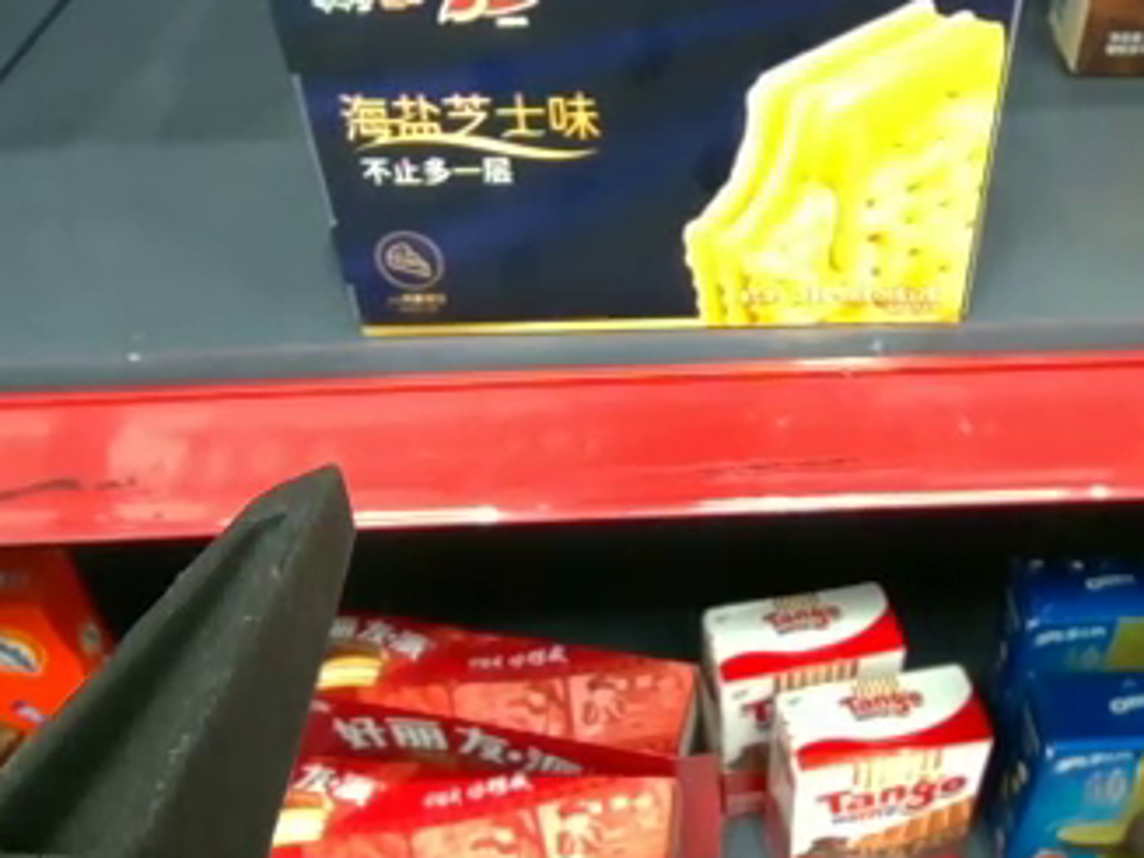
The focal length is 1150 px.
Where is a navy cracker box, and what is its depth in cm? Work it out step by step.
Position in the image: (652, 110)
Edge pixels: (309, 124), (995, 124)
Size in pixels = 995 - 309 = 686 px
True size: about 16.5 cm
Depth = focal length * true size / size in pixels = 1150 * 16.5 / 686 = 27.7 cm
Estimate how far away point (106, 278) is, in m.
0.327
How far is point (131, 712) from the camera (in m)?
0.086
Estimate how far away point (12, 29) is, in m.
0.448
